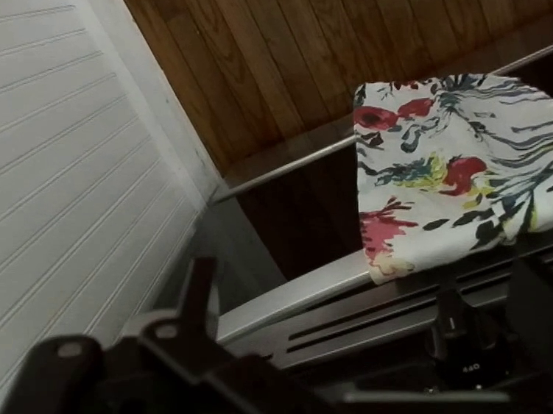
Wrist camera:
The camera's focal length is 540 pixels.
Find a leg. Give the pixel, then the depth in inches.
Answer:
not in this picture
